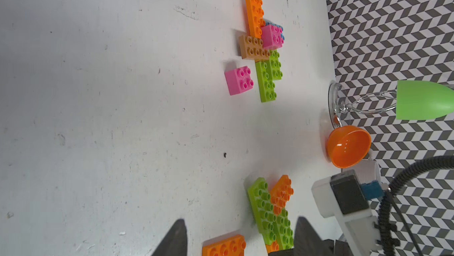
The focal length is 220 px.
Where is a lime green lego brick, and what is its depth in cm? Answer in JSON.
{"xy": [258, 190], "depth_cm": 30.9}
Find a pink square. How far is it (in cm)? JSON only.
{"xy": [240, 83], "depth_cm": 30.6}
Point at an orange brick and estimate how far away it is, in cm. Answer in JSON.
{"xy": [223, 255], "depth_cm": 25.5}
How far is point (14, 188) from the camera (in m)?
0.14
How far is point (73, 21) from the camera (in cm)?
18.0
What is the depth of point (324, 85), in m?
0.63
